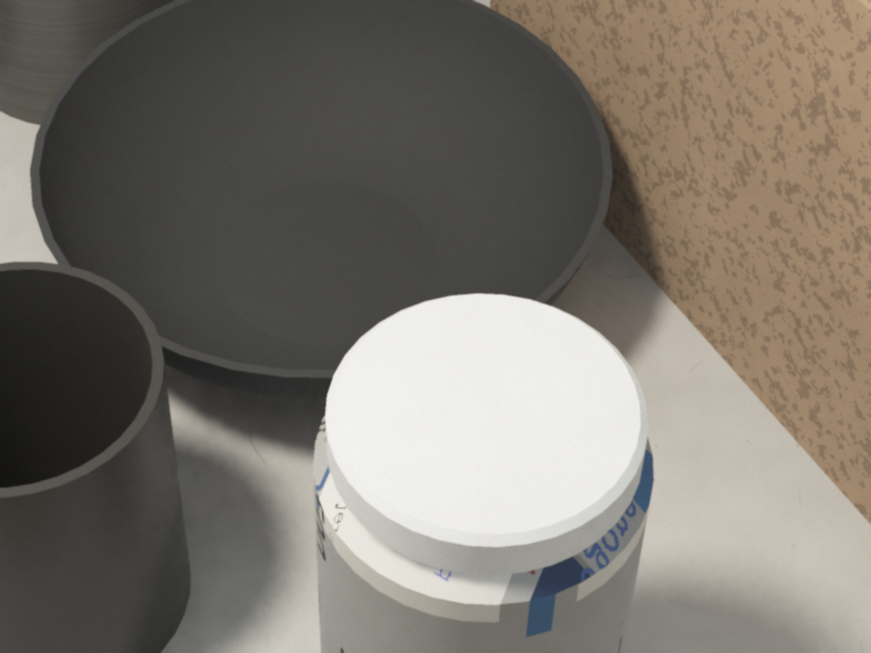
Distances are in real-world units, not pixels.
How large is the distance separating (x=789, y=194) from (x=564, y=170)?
10.6 centimetres

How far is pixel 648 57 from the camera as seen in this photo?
0.625 meters

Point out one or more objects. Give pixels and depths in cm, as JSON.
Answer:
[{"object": "bowl", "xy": [317, 175], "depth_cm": 70.4}]

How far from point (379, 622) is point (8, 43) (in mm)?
324

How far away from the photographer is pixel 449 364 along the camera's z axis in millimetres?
459

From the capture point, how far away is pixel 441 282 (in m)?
0.671

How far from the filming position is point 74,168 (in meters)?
0.658

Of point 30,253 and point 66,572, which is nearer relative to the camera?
point 66,572

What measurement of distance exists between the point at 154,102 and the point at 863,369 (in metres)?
0.267

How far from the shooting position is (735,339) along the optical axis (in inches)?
25.39

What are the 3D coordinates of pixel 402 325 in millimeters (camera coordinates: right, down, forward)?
(-8, 0, 467)

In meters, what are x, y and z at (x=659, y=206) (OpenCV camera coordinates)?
(0.075, -0.040, 0.656)

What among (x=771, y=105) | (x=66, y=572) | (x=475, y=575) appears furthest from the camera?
(x=771, y=105)

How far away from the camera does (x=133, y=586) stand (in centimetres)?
54.3

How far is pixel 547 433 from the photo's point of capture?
17.57 inches

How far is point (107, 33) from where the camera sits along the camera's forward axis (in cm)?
69.5

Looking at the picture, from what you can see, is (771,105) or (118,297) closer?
(118,297)

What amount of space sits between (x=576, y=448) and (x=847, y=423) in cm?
18.5
